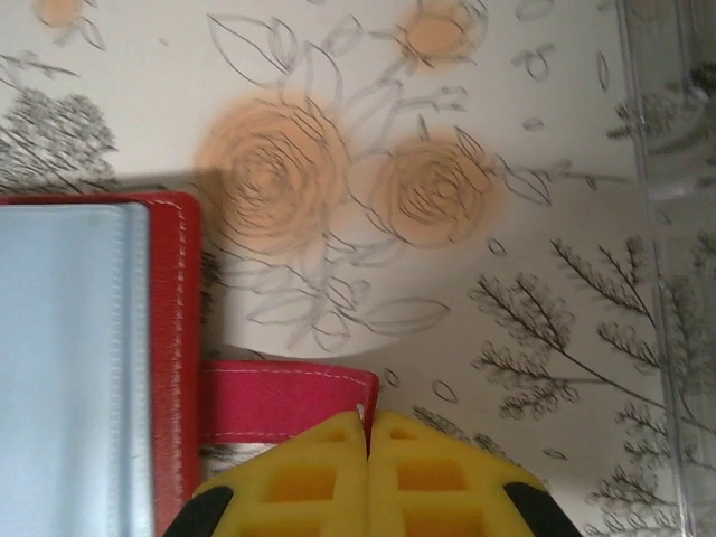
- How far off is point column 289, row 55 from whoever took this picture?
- 11.0 cm.
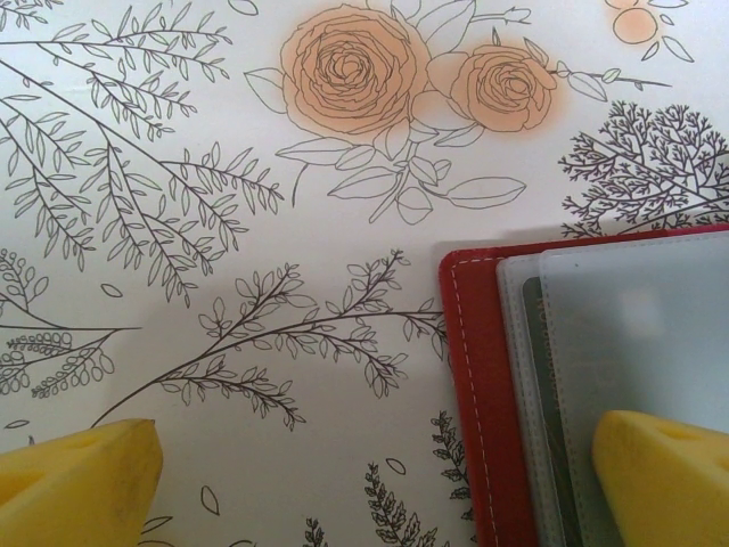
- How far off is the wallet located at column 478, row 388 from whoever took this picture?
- 10.3 cm.
